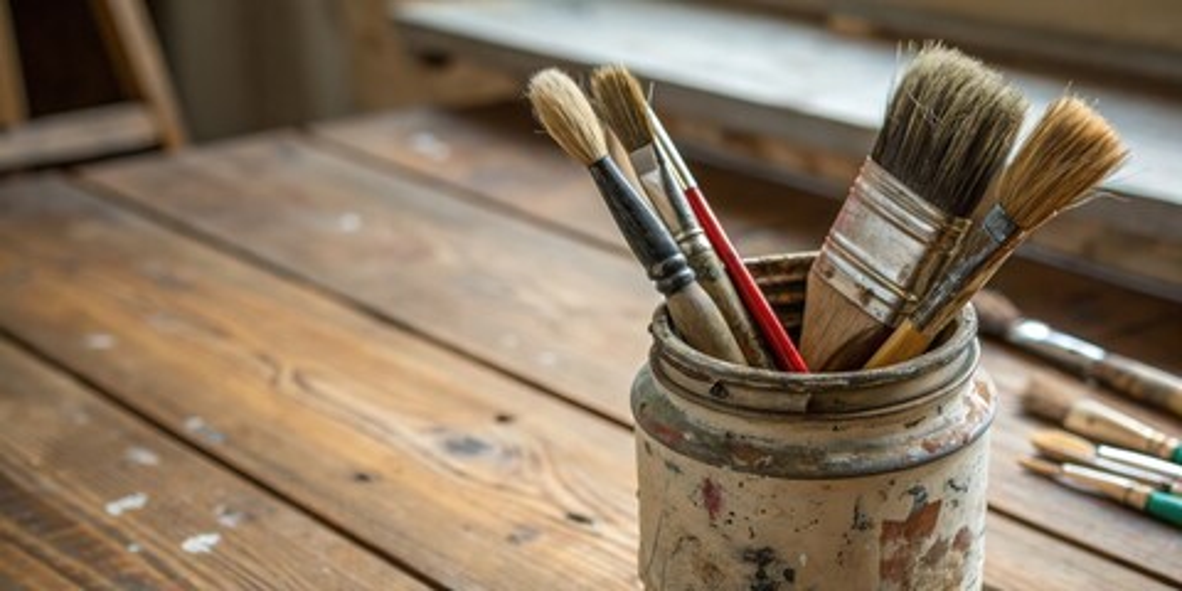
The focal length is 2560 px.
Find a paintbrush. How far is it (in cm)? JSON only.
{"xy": [907, 203], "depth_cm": 68.4}
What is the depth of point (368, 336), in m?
0.98
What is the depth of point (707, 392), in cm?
66.8
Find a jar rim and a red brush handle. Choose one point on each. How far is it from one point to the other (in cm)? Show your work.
Jar rim: pixel (813, 385), depth ≈ 65.2 cm
Red brush handle: pixel (747, 286), depth ≈ 69.9 cm
Offset across the image ≈ 2.9 cm
Depth offset = 69.9 − 65.2 = 4.7 cm
Straight-line distance = √(offset across the image² + depth offset²) = √(2.9² + 4.7²) = 5.5 cm
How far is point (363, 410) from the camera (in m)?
0.91
